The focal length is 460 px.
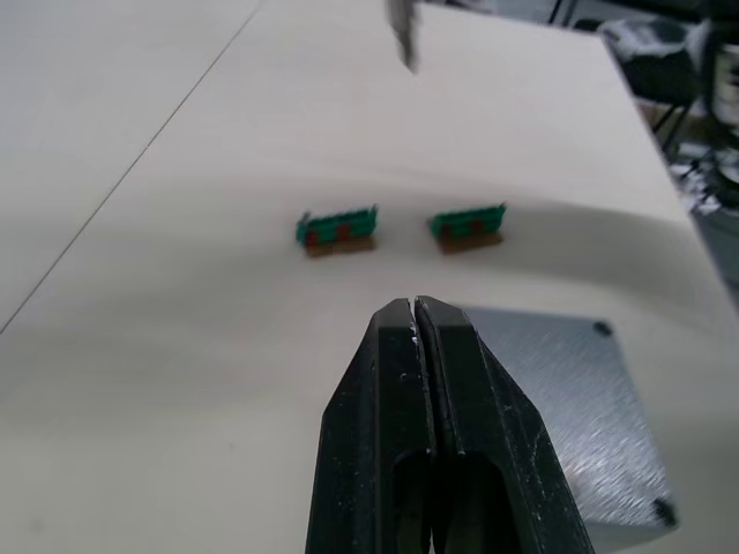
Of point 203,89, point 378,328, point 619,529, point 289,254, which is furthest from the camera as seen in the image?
point 203,89

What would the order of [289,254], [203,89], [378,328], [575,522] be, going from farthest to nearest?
1. [203,89]
2. [289,254]
3. [378,328]
4. [575,522]

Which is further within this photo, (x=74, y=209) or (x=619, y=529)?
(x=74, y=209)

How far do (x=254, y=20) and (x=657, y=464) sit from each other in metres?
0.474

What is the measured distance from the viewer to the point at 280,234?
251 mm

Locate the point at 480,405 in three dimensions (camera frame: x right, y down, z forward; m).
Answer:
(0.015, 0.018, 0.063)

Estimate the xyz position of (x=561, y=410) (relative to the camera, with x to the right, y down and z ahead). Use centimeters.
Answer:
(6.0, 4.2, 14.2)

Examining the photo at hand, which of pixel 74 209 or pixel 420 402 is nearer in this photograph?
pixel 420 402

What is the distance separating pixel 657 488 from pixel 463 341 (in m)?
0.102

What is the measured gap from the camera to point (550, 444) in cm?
6.0

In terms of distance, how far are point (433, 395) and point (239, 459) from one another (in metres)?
0.125

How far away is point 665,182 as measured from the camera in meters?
0.329

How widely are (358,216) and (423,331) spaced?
176mm

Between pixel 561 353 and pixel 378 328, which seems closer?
pixel 378 328

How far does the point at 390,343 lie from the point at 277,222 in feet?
0.647

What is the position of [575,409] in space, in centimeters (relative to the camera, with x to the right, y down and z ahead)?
(6.5, 4.2, 14.3)

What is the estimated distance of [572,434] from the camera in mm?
137

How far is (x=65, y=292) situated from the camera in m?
0.211

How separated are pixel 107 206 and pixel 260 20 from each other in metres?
0.284

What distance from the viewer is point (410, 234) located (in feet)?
0.862

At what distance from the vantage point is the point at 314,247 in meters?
0.246

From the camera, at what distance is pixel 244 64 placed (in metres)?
0.377

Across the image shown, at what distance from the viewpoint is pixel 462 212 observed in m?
0.255
